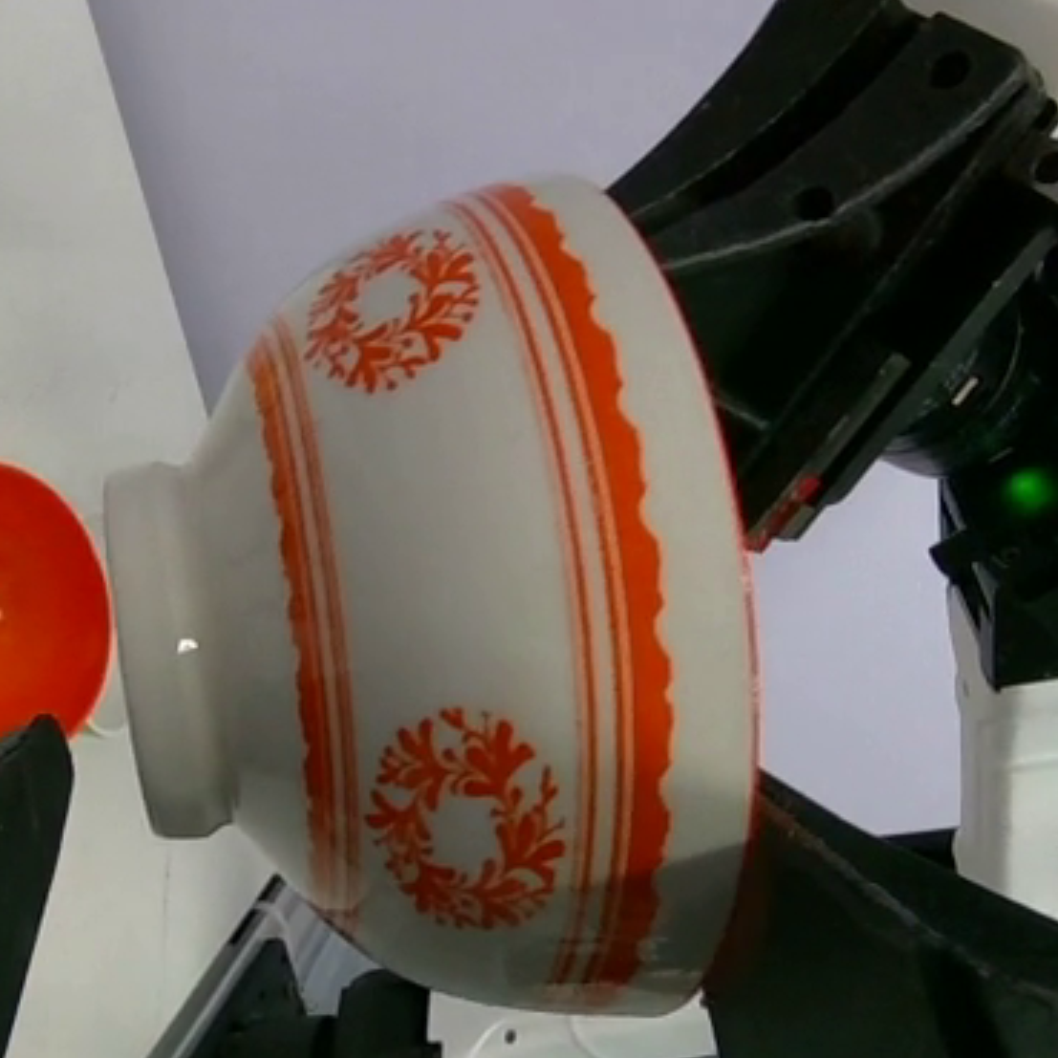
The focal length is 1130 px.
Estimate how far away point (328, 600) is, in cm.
11.5
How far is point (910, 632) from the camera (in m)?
0.76
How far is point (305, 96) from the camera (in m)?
0.75
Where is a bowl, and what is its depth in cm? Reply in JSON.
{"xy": [437, 603], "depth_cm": 10.9}
